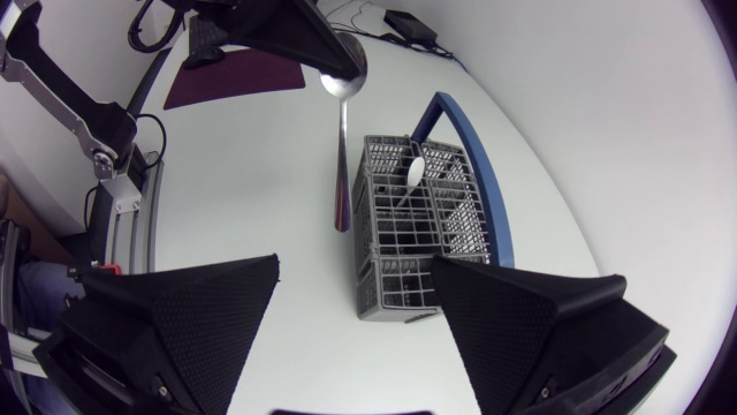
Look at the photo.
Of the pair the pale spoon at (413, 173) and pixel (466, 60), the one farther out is pixel (466, 60).
